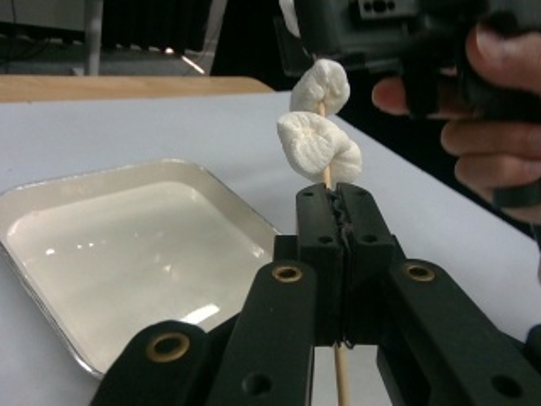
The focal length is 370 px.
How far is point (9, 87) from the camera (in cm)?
36.7
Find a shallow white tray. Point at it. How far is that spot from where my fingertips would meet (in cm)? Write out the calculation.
Where the fingertips would meet: pixel (327, 227), depth ~ 11.4 cm
Shallow white tray: pixel (107, 244), depth ~ 23.1 cm
Ahead = object depth - fingertip depth = 23.1 - 11.4 = 11.7 cm
Right of the fingertips ~ -12.9 cm
Down from the fingertips ~ 1.8 cm
Straight-line distance = sqrt(ahead**2 + right**2 + down**2) = sqrt(11.7**2 + (-12.9)**2 + 1.8**2) = 17.5 cm
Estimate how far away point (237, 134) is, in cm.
41.8
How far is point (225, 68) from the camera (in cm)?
140.6
